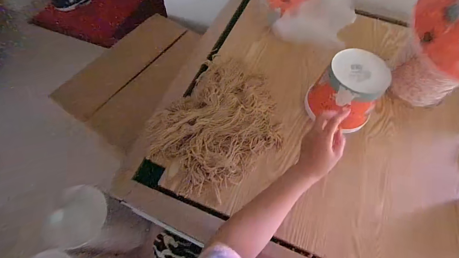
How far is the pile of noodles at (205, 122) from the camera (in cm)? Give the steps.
Edges: (173, 190), (272, 98)
Physical size ≈ 33.2 cm
Apparent size = √((272 - 173)² + (190 - 98)²) = 135 px
Focal length ≈ 260 px
Distance = focal length · physical size / apparent size = 260 · 33.2 / 135 = 63.9 cm
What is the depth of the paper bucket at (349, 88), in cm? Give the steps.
Edges: (358, 48), (313, 119)
Physical size ≈ 20.1 cm
Apparent size = √((358 - 313)² + (119 - 48)²) = 84 px
Distance = focal length · physical size / apparent size = 260 · 20.1 / 84 = 62.2 cm
